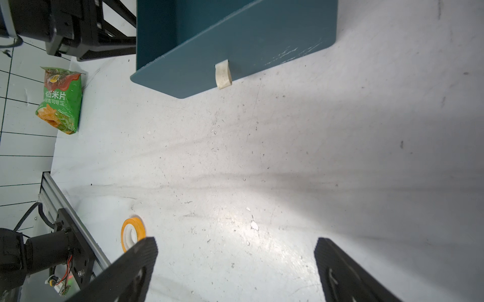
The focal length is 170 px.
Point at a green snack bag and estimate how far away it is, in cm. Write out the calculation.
Position in the image: (59, 108)
Endpoints: (55, 127), (63, 69)
Size in pixels = √((63 - 55)² + (127 - 69)²) = 59 px
True size ≈ 13.4 cm
Distance = focal length × true size / size in pixels = 170 × 13.4 / 59 = 38.6 cm
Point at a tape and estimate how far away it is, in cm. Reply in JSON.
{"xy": [133, 233], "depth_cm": 26.5}
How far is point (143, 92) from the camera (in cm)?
28.0
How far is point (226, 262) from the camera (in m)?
0.18
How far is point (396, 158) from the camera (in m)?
0.12
